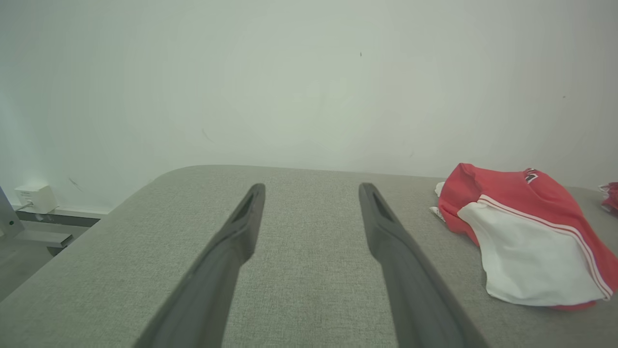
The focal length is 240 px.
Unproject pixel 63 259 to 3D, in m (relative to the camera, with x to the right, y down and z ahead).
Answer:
(-0.295, 0.092, 0.263)

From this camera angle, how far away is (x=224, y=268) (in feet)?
0.225

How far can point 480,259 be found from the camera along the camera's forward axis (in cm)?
27.8

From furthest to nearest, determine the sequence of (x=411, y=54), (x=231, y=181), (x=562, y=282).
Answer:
(x=411, y=54) > (x=231, y=181) > (x=562, y=282)

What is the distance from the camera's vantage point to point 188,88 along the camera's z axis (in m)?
0.595

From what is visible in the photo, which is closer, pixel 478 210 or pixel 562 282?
pixel 562 282

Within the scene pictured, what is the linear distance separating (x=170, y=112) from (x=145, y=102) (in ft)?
0.232

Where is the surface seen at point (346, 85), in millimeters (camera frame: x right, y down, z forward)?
(94, -250, 590)

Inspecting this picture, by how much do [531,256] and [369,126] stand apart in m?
0.464

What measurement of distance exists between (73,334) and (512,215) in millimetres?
460

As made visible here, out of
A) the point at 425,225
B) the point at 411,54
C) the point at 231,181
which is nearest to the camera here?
the point at 425,225

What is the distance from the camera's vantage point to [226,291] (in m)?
0.070

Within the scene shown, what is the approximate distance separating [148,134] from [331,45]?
54.9 centimetres

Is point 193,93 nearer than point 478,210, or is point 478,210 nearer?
point 478,210

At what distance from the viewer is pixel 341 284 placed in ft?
0.788

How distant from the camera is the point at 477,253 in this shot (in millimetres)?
287

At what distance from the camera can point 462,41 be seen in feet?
1.798

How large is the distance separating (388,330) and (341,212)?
0.558 ft

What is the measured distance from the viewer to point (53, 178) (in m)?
0.697

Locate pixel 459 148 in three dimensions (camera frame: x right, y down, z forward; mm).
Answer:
(427, -100, 652)

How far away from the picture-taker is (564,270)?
0.700 ft

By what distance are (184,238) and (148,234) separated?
5.2 centimetres

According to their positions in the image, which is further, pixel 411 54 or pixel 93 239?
pixel 411 54
